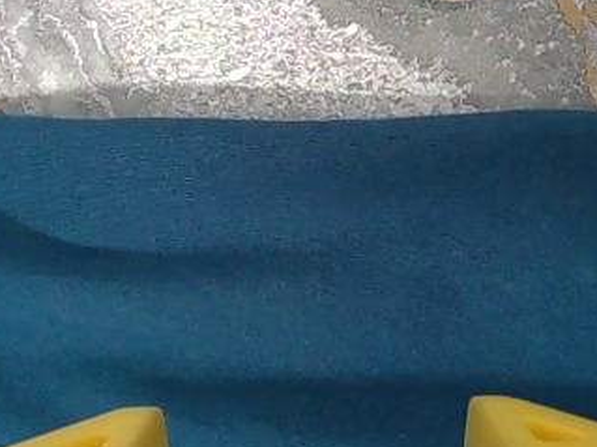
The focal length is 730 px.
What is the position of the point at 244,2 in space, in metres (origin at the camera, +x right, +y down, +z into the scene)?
(-0.013, -0.053, 0.172)

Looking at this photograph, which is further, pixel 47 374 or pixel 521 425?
pixel 47 374

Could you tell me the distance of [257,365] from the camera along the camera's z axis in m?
0.164

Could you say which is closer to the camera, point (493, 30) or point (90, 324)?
point (493, 30)

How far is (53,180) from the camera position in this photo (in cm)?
18.0

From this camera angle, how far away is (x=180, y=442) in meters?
0.165

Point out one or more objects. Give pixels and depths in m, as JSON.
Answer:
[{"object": "cloth", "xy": [305, 253], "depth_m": 0.162}]

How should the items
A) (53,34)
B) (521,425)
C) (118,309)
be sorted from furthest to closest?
1. (53,34)
2. (118,309)
3. (521,425)

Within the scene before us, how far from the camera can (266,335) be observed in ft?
0.537

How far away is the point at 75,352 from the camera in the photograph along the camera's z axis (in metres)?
0.175

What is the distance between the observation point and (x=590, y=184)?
0.141 meters

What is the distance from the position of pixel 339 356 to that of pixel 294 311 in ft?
0.045

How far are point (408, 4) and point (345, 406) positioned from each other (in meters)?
0.089

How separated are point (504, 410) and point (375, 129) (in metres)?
0.081

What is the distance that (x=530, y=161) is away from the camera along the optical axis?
0.145 meters

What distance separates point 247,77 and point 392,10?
1.49 inches

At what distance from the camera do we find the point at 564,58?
0.482 feet

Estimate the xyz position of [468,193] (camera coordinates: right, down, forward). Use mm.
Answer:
(35, -6, 150)
